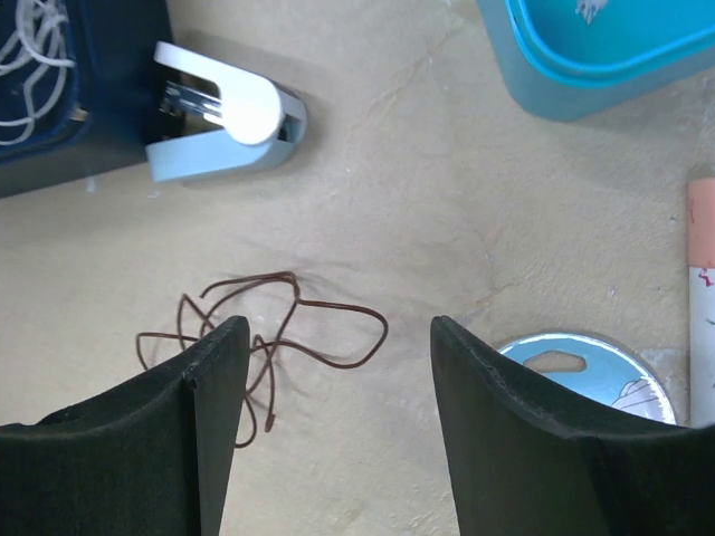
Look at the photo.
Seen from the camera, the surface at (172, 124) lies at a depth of 20.8 cm.
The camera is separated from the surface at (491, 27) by 17.5 cm.
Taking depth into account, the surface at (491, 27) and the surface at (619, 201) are 7.8 cm apart.
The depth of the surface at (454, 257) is 19.6 cm.
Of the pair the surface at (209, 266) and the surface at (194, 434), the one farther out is the surface at (209, 266).
